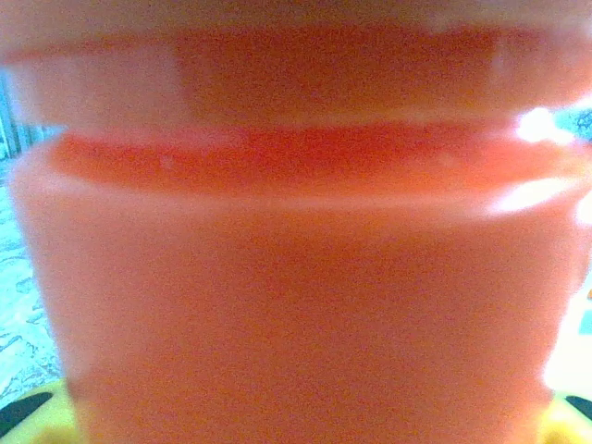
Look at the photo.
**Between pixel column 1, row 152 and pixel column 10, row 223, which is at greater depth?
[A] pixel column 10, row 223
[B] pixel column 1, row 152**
[B]

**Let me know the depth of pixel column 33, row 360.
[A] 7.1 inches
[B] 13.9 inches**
[B]

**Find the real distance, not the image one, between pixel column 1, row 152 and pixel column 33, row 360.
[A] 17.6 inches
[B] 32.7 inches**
[A]

